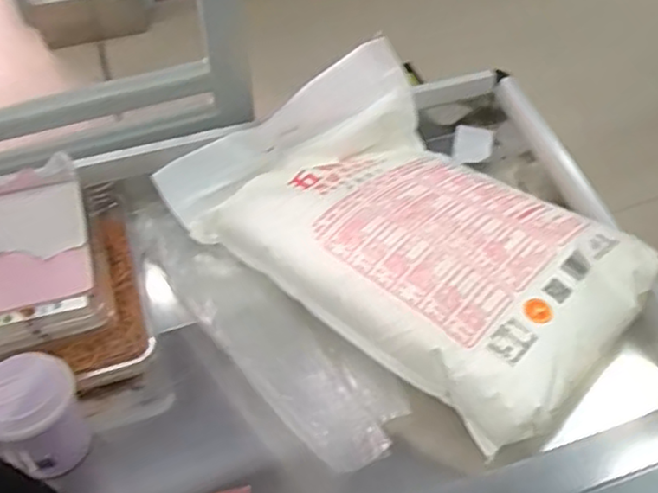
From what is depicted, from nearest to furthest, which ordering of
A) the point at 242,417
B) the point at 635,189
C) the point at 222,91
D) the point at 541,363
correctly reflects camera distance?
1. the point at 541,363
2. the point at 242,417
3. the point at 222,91
4. the point at 635,189

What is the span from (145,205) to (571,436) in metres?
0.61

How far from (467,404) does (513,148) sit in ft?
1.63

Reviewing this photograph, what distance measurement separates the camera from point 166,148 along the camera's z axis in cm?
88.1

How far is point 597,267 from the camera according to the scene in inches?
28.94

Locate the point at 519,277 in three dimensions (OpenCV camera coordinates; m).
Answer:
(0.209, 0.034, 0.720)

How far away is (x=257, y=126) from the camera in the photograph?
89.3 cm

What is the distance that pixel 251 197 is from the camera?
874 millimetres

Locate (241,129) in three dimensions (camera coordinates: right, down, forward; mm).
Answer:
(-117, -158, 894)

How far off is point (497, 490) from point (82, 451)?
0.44m

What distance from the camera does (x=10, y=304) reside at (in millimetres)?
741

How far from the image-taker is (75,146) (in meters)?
0.90

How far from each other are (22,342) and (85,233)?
0.476ft

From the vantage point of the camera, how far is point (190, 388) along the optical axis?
2.604ft

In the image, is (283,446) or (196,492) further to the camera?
(283,446)

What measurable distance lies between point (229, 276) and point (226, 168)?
0.15 m

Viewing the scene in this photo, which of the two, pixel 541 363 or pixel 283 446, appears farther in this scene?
pixel 283 446

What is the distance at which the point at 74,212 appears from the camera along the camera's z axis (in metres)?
0.81

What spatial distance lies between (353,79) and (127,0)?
1.60m

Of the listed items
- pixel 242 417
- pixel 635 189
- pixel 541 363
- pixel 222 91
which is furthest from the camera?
pixel 635 189

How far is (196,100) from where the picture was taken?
92.0 cm

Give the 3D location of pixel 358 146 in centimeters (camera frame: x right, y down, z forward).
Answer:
(4.2, -14.5, 95.9)

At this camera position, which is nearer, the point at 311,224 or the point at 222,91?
the point at 311,224
